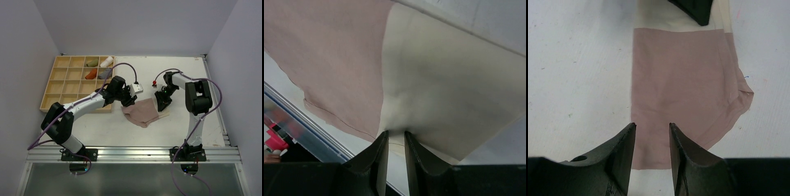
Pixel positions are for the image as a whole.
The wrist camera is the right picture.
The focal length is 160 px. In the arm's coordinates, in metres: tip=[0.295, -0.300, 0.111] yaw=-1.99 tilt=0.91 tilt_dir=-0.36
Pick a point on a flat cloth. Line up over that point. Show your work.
Flat cloth: pixel (680, 81)
Where the gripper would land: (659, 119)
Gap right in the picture ≈ 0.032 m
Gap up in the picture ≈ 0.059 m
Picture right, in the arm's axes = (cos(yaw), sin(yaw)) = (cos(-1.99), sin(-1.99)) = (-0.407, -0.913)
Picture up, in the arm's axes = (-sin(yaw), cos(yaw)) = (0.913, -0.407)
Move = gap right * picture right + gap up * picture up = 0.032 * (-0.407, -0.913) + 0.059 * (0.913, -0.407) = (0.041, -0.053) m
New position = tip + move = (0.295, -0.300) + (0.041, -0.053) = (0.336, -0.353) m
Distance to move = sqrt(0.041^2 + (-0.053)^2) = 0.067 m
Lined up to begin with (within 0.02 m)? 0.067 >= 0.02, so no
